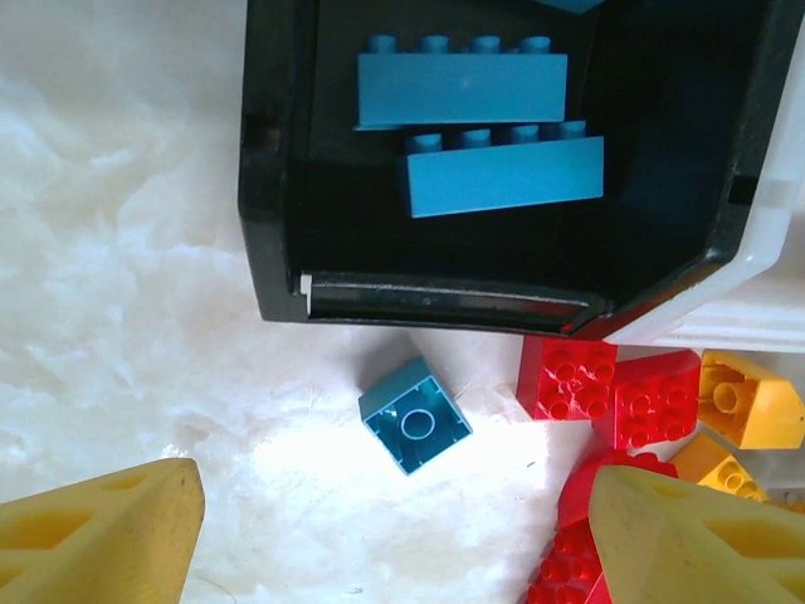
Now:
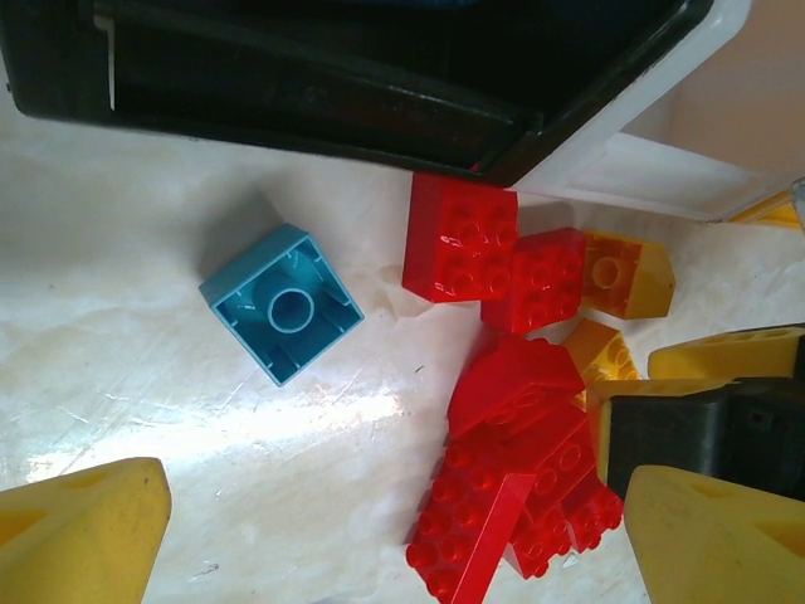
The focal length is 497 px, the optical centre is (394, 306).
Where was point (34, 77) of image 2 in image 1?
[271, 310]
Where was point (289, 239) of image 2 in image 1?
[418, 376]
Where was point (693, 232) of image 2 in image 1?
out of view
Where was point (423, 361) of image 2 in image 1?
[534, 458]
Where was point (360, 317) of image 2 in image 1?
[469, 432]
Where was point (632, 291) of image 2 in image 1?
[749, 421]
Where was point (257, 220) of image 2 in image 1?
[401, 352]
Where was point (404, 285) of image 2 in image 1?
[517, 398]
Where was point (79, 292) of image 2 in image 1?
[286, 397]
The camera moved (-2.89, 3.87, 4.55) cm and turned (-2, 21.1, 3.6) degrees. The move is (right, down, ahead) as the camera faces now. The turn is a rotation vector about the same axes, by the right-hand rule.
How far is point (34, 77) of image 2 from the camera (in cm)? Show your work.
Same point in image 1: (271, 310)
Lens distortion: small
Without the rotation = (271, 310) rotated by (2, -21.1, -3.6) degrees = (46, 307)
Parallax in y = 307 − 77 = 230 px
Pixels from centre = 307 − 306 = 1 px
Depth = (focal length × move down − pixels from centre × move ahead) / parallax = (497 × 3.87 − 1 × 4.55) / 230 = (1923.39 − 4.55) / 230 = 1918.84 / 230 = 8.3 cm
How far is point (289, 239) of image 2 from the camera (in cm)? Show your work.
Same point in image 1: (418, 376)
Lens distortion: small
Without the rotation = (418, 376) rotated by (2, -21.1, -3.6) degrees = (234, 366)
Parallax in y = 366 − 239 = 127 px
Pixels from centre = 366 − 306 = 60 px
Depth = (focal length × move down − pixels from centre × move ahead) / parallax = (497 × 3.87 − 60 × 4.55) / 127 = (1923.39 − 273) / 127 = 1650.39 / 127 = 13.0 cm
